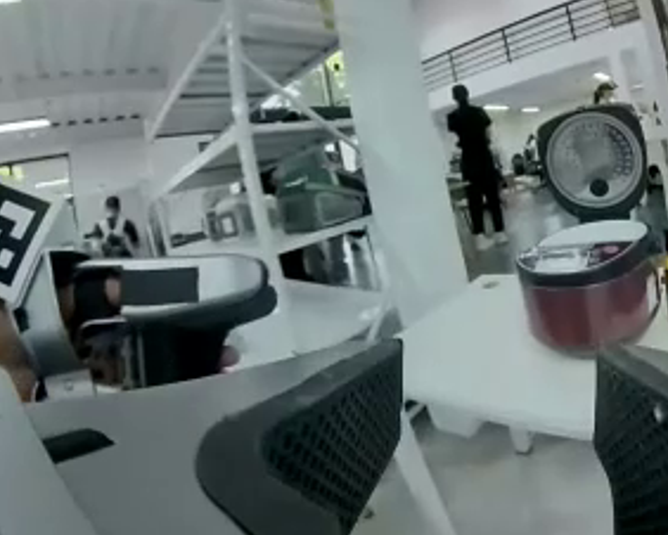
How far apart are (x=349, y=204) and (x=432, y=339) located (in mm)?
769

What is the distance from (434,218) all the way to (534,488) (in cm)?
110.0

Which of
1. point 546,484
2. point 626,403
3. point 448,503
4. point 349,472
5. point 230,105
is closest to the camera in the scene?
point 626,403

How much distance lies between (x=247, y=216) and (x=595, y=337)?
1.801 m

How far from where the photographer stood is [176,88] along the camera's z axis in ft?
6.001

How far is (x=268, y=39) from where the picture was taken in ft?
4.625

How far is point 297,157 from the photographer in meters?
2.120

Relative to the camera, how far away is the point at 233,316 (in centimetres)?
21.3

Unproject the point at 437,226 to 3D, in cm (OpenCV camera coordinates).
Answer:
(40.6, -16.0, 141.5)

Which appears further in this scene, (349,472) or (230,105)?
(230,105)

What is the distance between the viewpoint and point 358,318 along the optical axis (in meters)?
1.662

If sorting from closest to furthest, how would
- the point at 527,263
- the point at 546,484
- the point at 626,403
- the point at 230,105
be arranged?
the point at 626,403
the point at 527,263
the point at 546,484
the point at 230,105

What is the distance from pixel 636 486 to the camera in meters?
0.061

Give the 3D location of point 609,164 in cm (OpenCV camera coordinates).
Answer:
(59.7, -20.9, 60.5)

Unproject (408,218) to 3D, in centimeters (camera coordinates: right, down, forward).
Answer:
(27.3, -17.8, 134.1)

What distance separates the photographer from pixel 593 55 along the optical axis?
420.8cm

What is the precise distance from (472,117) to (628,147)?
2.692 m

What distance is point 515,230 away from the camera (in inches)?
140.90

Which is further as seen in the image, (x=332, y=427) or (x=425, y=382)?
(x=425, y=382)

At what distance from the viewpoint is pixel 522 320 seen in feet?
2.649

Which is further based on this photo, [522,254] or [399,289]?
[399,289]

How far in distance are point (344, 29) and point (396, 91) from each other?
0.361 metres

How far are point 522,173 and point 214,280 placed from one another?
22.085ft
